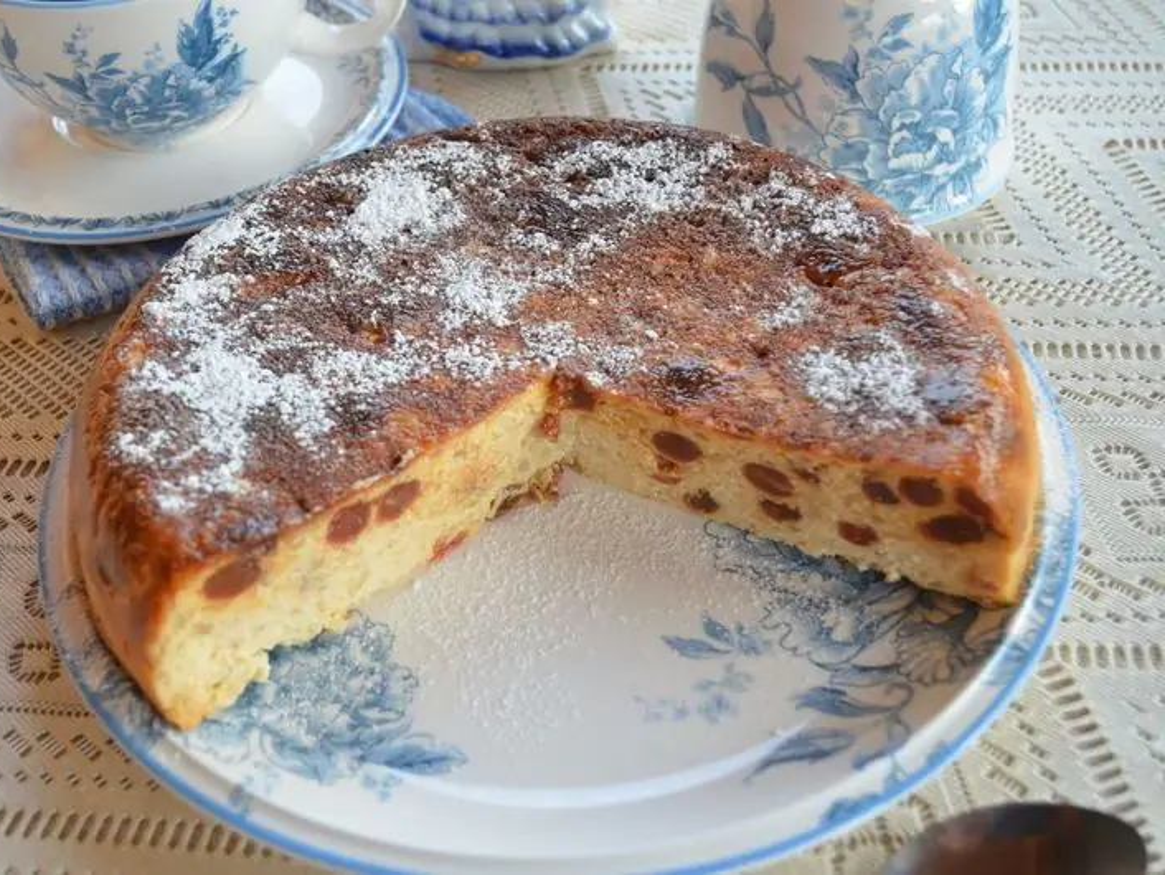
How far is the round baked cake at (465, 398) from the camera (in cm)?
42.1
